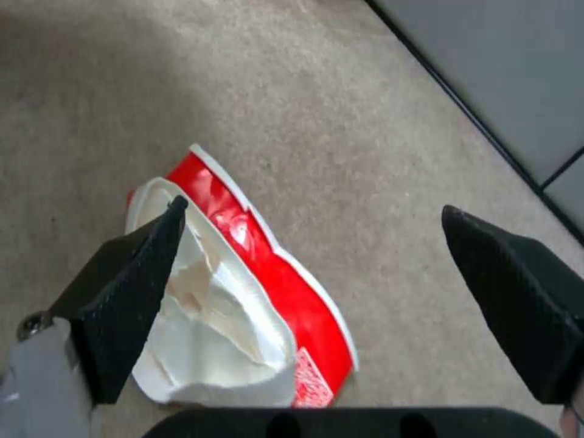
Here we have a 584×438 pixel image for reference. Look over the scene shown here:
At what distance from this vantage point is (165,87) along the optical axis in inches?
10.70

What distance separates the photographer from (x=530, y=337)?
0.258ft

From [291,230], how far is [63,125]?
18.0 cm

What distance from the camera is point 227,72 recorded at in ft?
1.025

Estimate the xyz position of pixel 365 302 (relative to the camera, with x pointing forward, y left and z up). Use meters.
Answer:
(0.237, -0.059, -0.049)

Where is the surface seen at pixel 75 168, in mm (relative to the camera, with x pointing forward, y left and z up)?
(206, 151, 27)

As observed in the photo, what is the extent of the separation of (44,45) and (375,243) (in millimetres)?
308

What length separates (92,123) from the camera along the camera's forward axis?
227 mm

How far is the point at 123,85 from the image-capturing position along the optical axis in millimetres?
255

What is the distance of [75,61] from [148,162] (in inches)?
3.91

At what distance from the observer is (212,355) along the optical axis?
143 mm

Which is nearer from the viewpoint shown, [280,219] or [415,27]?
[280,219]

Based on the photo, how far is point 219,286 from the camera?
142 mm

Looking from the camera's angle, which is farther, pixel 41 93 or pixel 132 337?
pixel 41 93

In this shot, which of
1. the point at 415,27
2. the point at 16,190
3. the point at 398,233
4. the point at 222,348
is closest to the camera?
the point at 222,348

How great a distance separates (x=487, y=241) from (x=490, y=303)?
0.050 feet

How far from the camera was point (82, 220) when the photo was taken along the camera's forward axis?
192 millimetres

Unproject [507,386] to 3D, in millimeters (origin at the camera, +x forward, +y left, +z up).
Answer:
(252, -185, -107)

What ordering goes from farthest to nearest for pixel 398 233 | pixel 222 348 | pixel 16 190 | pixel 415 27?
pixel 415 27 → pixel 398 233 → pixel 16 190 → pixel 222 348

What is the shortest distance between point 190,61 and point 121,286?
26.3 cm

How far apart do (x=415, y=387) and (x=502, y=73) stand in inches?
20.02

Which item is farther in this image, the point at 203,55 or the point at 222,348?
the point at 203,55

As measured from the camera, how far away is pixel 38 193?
189 millimetres
